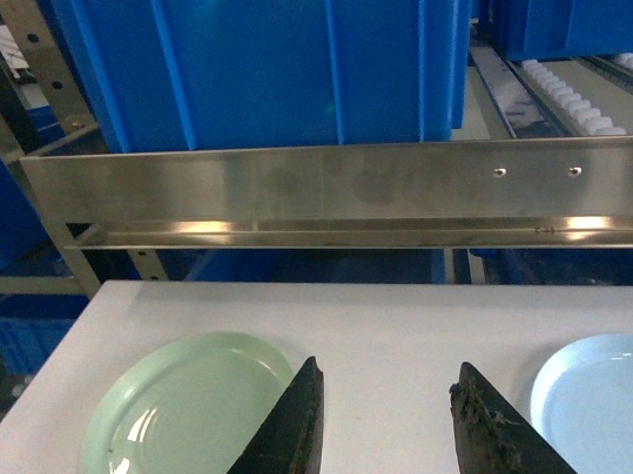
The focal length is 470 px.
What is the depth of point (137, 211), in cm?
45.2
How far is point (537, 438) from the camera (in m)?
0.075
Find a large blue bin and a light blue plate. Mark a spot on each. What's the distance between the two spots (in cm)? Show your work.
Large blue bin: at (203, 62), depth ≈ 37.7 cm
Light blue plate: at (621, 403), depth ≈ 37.1 cm
Difference across the image ≈ 43.7 cm
Depth difference = 37.7 - 37.1 = 0.6 cm
Total distance = √(difference across the image² + depth difference²) = √(43.7² + 0.6²) = 43.7 cm
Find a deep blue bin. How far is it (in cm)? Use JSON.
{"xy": [532, 18], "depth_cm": 73.9}
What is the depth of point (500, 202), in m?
0.390
